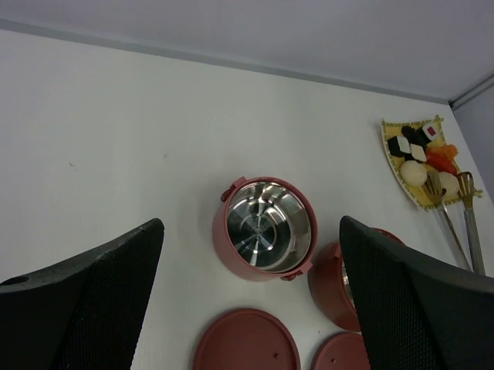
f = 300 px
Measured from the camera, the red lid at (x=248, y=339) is sixteen inches away.
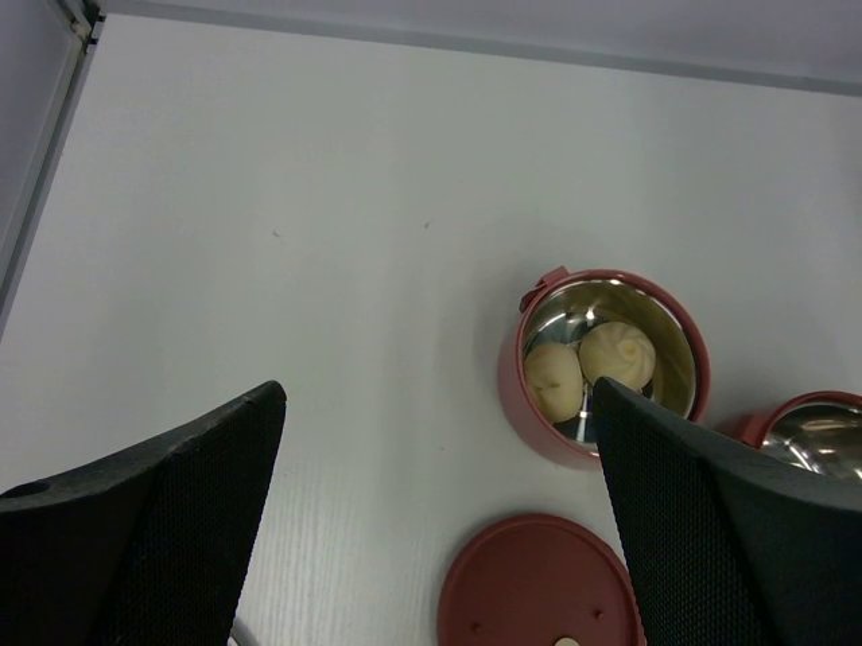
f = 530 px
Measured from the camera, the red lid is fifteen inches away.
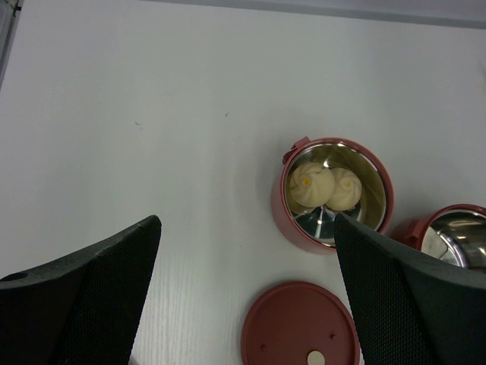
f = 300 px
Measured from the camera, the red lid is fifteen inches away.
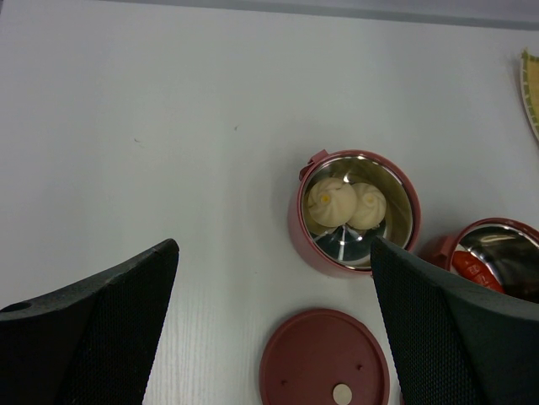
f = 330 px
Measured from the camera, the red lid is fifteen inches away.
